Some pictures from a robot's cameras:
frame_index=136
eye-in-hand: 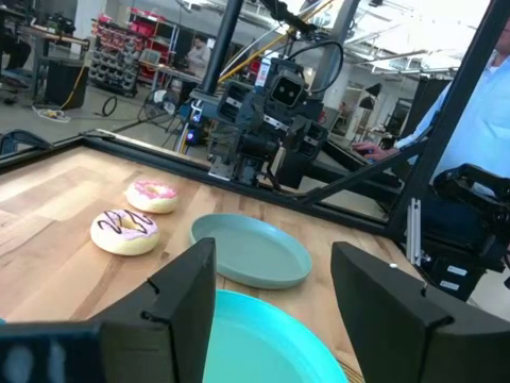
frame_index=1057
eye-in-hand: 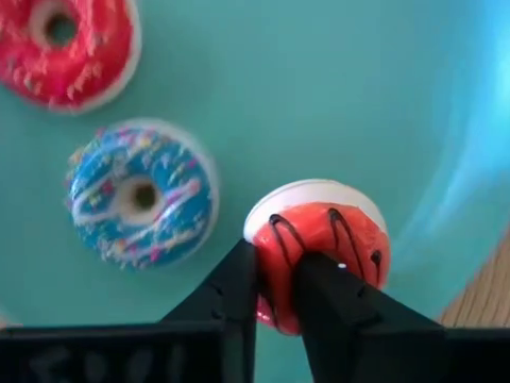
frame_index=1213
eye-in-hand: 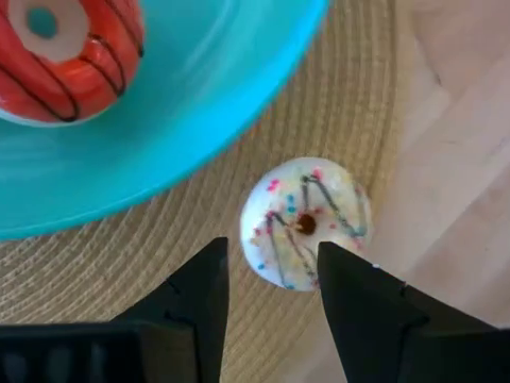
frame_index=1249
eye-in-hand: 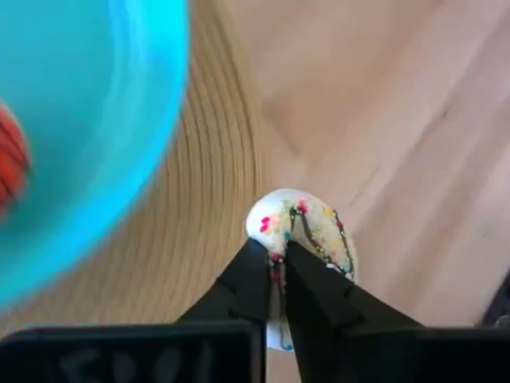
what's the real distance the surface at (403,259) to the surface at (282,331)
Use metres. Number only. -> 0.23
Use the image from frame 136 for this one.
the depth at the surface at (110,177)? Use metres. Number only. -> 0.62
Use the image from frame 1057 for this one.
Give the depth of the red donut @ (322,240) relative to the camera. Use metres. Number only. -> 0.09
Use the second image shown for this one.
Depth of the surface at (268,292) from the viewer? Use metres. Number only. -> 0.09
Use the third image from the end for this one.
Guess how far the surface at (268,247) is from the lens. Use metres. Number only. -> 0.09
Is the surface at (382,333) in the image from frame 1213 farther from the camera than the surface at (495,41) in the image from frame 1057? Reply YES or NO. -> NO
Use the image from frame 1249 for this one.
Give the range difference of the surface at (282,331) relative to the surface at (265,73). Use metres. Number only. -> -0.13
